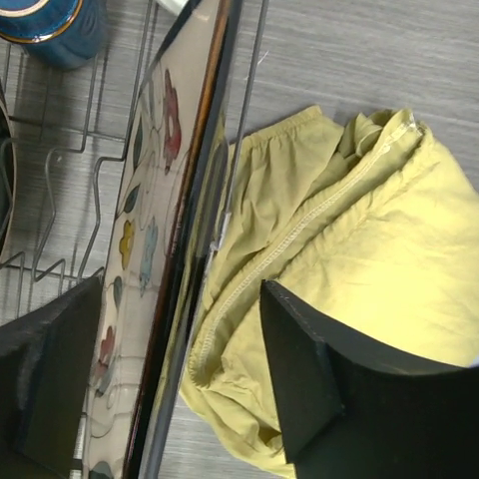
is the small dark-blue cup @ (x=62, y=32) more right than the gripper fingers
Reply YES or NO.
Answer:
NO
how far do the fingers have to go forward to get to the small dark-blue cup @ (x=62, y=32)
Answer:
around 5 inches
